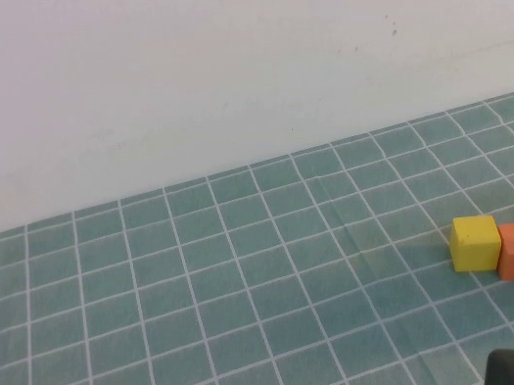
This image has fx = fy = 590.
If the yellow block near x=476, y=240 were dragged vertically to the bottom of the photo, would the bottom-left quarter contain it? No
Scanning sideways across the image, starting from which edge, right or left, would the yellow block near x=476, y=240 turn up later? Left
